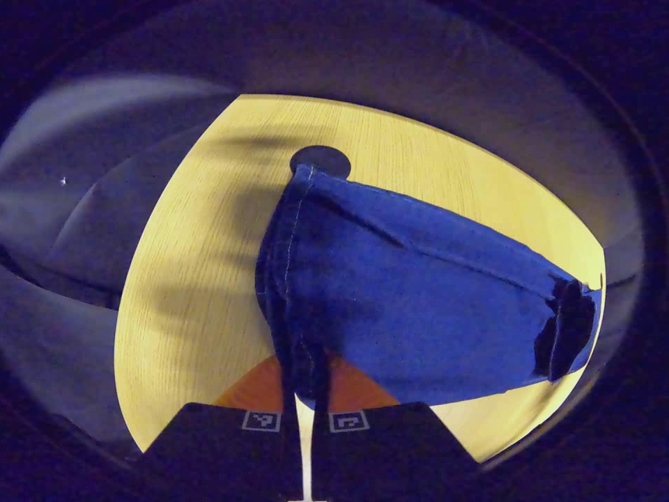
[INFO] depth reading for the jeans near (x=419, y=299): 159 millimeters
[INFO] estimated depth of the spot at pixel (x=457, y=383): 132 millimeters
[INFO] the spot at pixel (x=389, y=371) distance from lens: 136 millimeters
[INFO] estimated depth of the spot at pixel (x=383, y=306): 154 millimeters
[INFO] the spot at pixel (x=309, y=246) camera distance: 160 millimeters
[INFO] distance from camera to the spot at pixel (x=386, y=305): 154 millimeters
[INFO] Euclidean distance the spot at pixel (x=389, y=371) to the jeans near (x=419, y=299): 66 millimeters
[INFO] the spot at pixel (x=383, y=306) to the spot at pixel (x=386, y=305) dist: 2 millimeters
